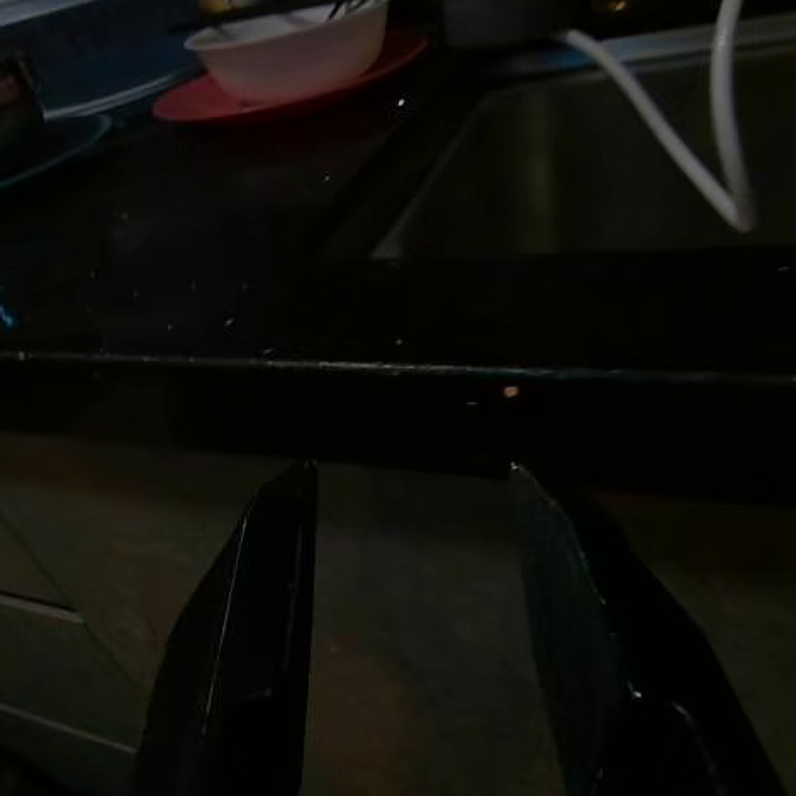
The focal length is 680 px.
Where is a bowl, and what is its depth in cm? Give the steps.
Location: (292, 56)
Edges: (209, 71), (383, 38)
Size in pixels = sqrt((383 - 209)^2 + (71 - 38)^2) = 177 px
Physical size: about 12.9 cm
Distance from the camera = focal length * physical size / size in pixels = 680 * 12.9 / 177 = 49.6 cm
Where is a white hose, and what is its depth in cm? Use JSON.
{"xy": [734, 202], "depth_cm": 44.1}
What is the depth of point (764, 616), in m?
0.247
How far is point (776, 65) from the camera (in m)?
0.512
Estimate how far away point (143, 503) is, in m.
0.354
